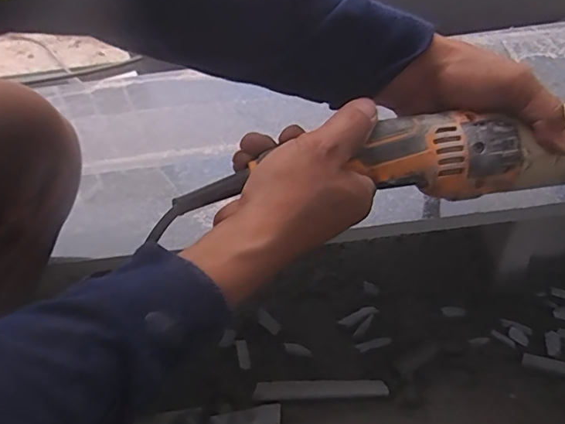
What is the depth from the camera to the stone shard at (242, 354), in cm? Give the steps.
Edges: (240, 339), (246, 370)
Physical span across the view ≈ 3.8 cm
Span in pixels = √((246 - 240)² + (370 - 339)²) = 32 px
Focal length ≈ 490 px
Depth = focal length · physical span / span in pixels = 490 · 3.8 / 32 = 58.2 cm
